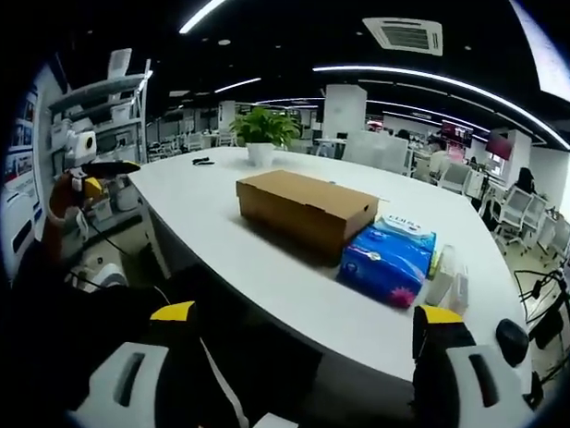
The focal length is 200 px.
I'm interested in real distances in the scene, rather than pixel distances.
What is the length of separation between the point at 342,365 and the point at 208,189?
0.68 meters

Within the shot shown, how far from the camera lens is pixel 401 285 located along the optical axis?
229 mm

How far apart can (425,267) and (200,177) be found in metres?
0.89

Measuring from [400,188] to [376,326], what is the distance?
0.79 m

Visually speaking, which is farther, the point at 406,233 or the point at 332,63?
the point at 332,63

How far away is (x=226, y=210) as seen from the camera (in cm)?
52.9

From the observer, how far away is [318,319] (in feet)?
0.76

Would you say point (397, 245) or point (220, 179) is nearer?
point (397, 245)

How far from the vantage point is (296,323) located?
8.90 inches

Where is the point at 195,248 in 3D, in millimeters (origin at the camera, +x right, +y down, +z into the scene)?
(-184, 68, 365)

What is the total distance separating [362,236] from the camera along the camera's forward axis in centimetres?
30.8

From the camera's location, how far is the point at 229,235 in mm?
413

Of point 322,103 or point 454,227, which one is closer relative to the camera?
point 454,227

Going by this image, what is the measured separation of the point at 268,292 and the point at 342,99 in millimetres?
6259

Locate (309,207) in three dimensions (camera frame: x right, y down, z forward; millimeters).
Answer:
(41, -11, 334)

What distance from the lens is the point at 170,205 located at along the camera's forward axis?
0.55 meters

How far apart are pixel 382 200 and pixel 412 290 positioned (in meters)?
0.48

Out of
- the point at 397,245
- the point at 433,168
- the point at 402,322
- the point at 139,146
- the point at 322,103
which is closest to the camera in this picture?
the point at 402,322

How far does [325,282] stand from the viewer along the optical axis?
0.966 feet

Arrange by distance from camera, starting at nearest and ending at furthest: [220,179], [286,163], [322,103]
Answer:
[220,179]
[286,163]
[322,103]

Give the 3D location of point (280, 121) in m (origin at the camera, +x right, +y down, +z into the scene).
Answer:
(-0.030, -0.491, 0.955)

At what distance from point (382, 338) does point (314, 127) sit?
6.37 meters

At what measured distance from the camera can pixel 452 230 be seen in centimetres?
44.5
